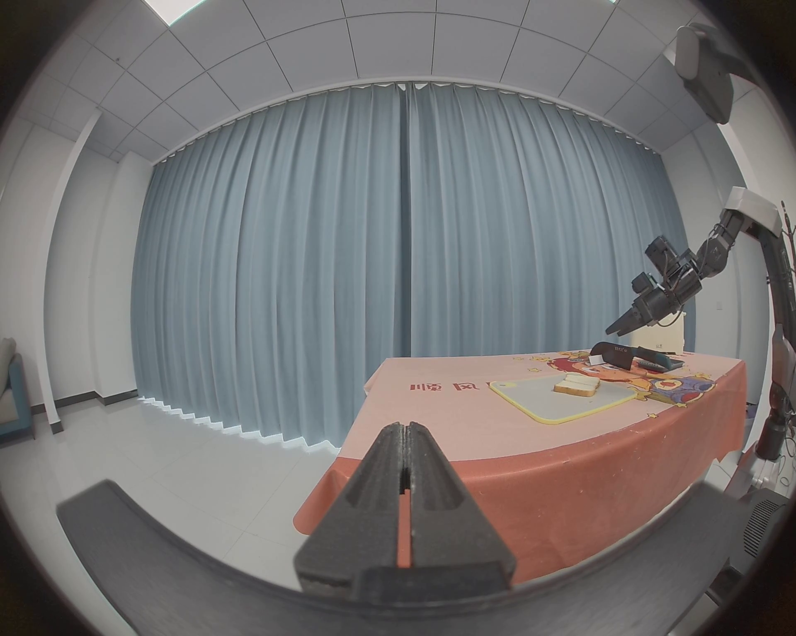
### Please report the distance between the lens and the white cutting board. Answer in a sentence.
That's 0.33 metres.

